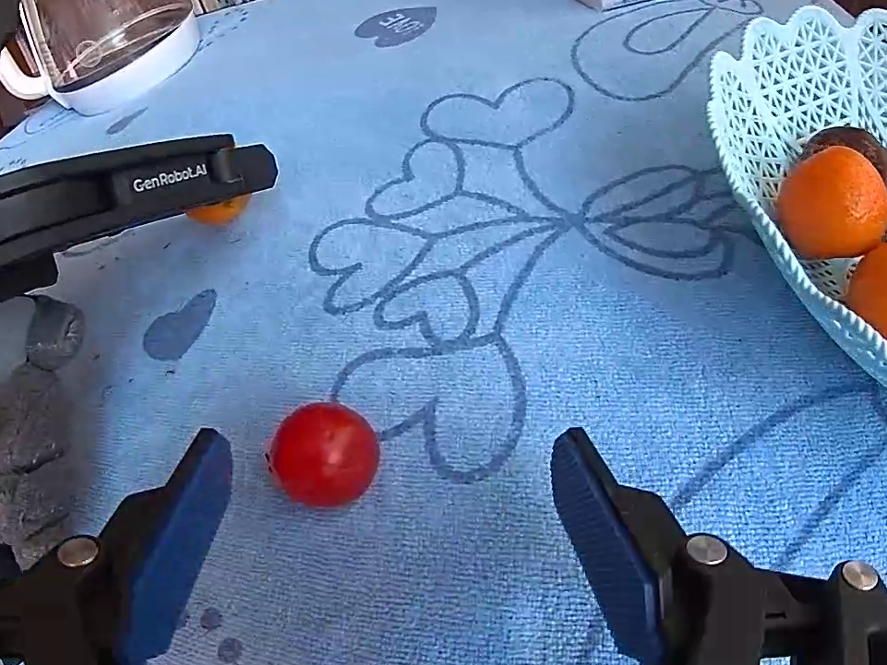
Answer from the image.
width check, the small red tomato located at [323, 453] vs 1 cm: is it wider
Yep
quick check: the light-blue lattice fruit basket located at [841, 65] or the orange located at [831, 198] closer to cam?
The orange, by the look of it.
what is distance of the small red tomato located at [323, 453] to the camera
Estimated at 14 cm.
